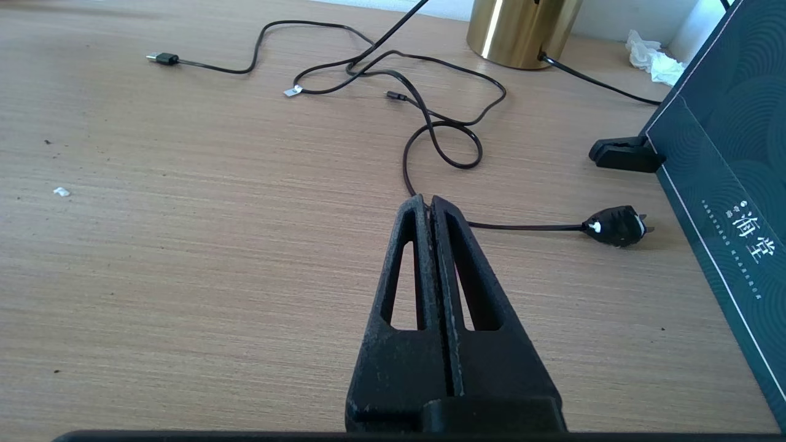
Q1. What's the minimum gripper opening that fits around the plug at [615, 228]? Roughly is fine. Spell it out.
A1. Forty-one millimetres.

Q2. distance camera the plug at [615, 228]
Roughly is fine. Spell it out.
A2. Two hundred ninety-nine millimetres.

